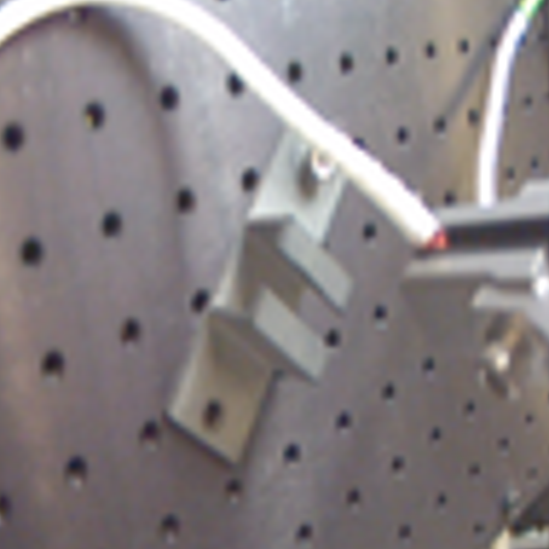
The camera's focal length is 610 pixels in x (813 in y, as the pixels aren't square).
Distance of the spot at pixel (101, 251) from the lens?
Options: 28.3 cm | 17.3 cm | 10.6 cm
17.3 cm
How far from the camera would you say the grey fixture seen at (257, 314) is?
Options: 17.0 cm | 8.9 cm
17.0 cm
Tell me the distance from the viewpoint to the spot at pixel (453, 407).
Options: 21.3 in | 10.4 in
10.4 in
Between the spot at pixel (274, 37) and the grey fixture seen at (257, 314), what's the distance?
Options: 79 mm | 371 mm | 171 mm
79 mm
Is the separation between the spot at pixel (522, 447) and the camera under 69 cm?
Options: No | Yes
Yes
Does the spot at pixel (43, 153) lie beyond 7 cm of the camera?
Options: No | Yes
Yes
